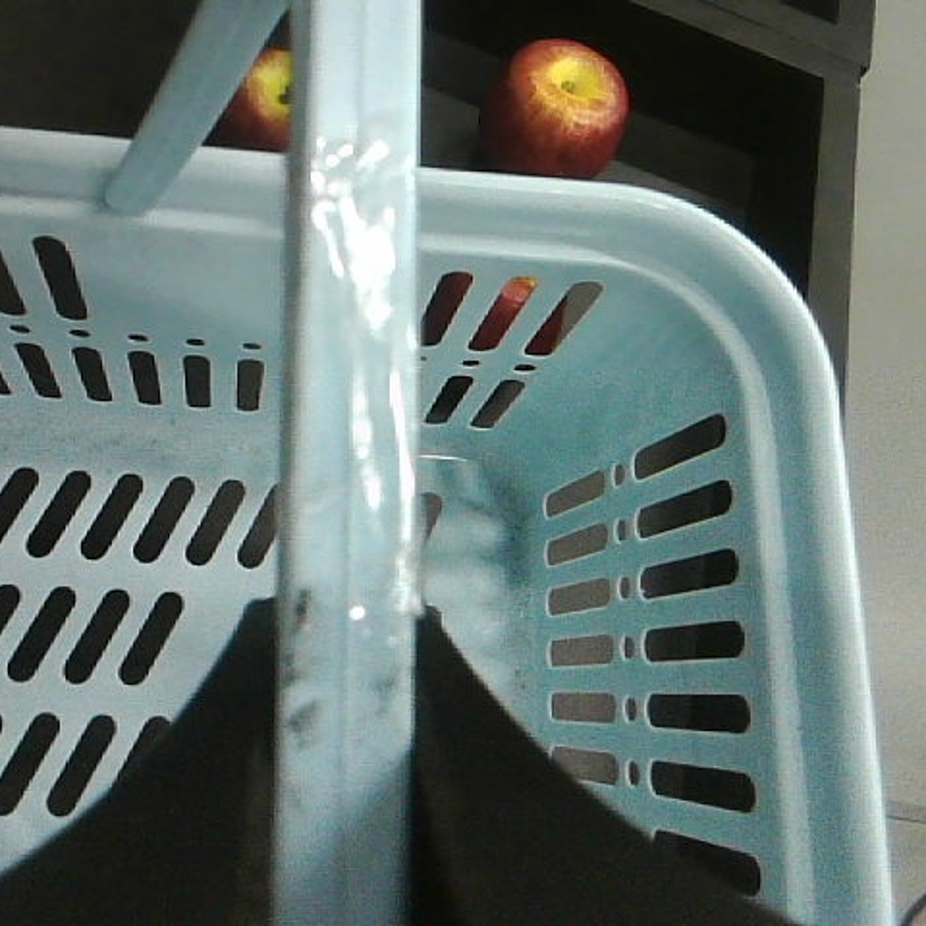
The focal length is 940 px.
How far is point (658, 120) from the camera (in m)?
0.60
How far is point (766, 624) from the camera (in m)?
0.21
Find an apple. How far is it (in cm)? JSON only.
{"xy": [554, 116], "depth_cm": 49.4}
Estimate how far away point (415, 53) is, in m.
0.10
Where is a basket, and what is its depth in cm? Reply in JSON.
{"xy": [14, 400], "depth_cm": 32.3}
